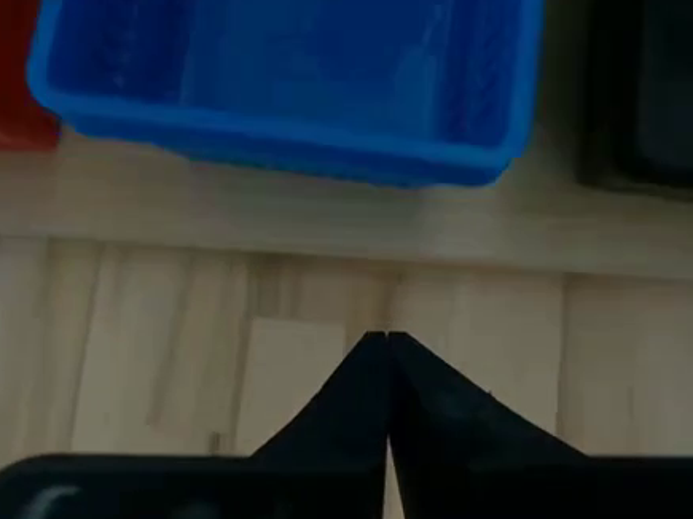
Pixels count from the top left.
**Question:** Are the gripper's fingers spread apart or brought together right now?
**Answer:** The gripper looks closed, with its dark fingers meeting at the tips.

**Question:** Estimate how far the blue basket at 287,66 lies from the surface at 290,15 in the physical scene.
**Answer:** Around 21 millimeters

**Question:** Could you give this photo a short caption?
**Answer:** Robot gripper facing a row of plastic containers

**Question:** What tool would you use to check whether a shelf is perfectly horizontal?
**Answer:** A spirit level

**Question:** Is the surface at 322,269 set back farther from the camera than the surface at 191,188? (yes/no)
**Answer:** Yes

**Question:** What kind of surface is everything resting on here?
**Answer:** Things are resting on a pale wooden surface with visible grain and joints.

**Question:** how far away is the blue basket at 287,66 from the camera in this shot
**Answer:** Around 188 millimeters

